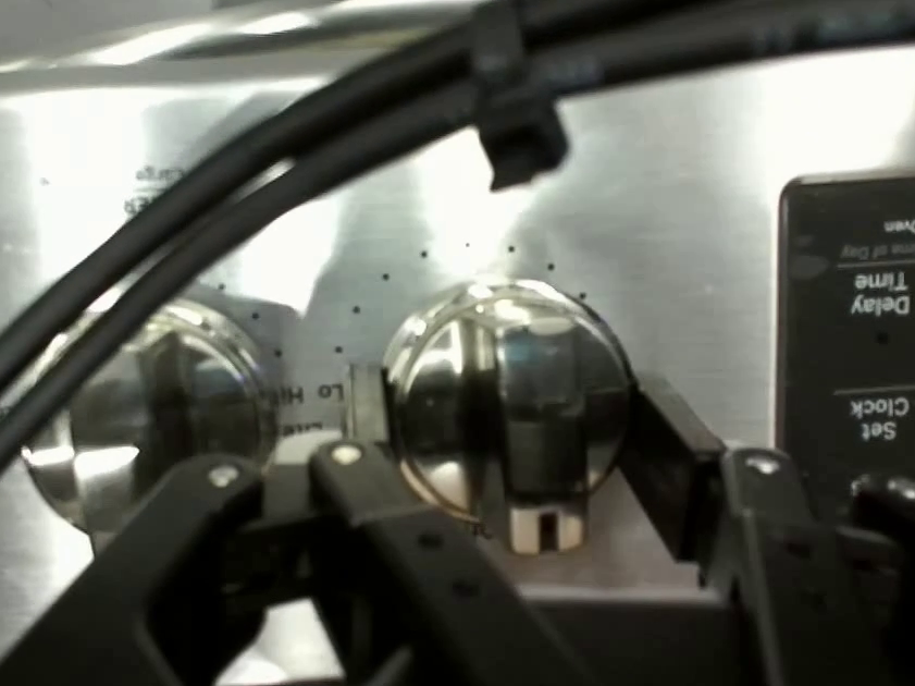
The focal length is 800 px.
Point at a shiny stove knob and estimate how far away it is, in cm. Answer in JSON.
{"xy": [507, 399], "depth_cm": 14.2}
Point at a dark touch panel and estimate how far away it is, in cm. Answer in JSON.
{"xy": [899, 323], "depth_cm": 17.5}
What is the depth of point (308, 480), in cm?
12.8
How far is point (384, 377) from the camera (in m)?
0.16
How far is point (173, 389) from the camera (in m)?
0.15
